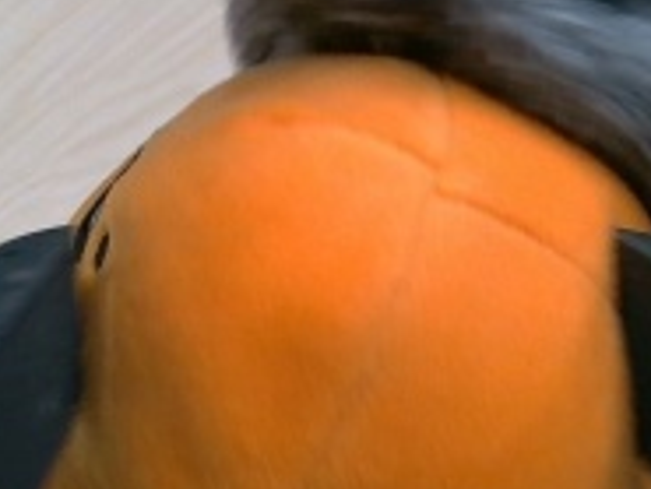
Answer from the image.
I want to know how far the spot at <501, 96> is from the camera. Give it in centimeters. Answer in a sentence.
The camera sees the spot at <501, 96> at a depth of 11.9 cm.
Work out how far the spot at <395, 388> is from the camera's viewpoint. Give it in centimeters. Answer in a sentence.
The spot at <395, 388> sits 8.1 cm from the camera.
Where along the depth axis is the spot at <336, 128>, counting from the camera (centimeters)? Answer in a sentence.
The spot at <336, 128> is at a depth of 8.7 cm.
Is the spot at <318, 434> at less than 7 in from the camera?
Yes.
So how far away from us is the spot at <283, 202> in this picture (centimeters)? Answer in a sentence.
The depth of the spot at <283, 202> is 8.3 cm.
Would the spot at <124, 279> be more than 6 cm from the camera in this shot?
Yes.
